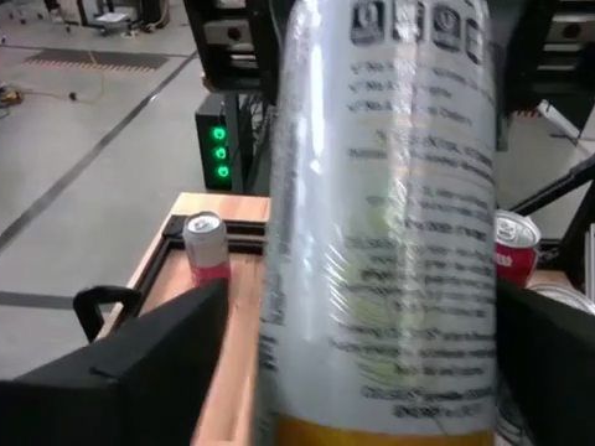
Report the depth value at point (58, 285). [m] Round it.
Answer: Around 1.9 metres.
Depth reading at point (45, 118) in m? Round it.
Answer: Around 3.3 metres.
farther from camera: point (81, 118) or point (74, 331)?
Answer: Point (81, 118).
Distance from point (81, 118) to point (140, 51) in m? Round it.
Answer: Around 1.7 metres.
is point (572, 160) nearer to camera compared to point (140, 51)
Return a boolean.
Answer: True
